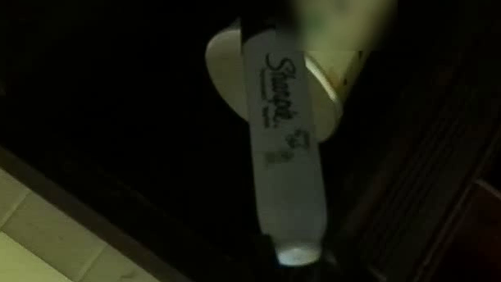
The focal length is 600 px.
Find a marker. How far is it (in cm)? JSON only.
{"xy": [289, 147], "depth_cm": 17.2}
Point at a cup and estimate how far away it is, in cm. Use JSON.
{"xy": [331, 79], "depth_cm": 30.3}
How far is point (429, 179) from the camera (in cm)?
28.6
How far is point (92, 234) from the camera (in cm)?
24.2
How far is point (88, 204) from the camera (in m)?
0.234
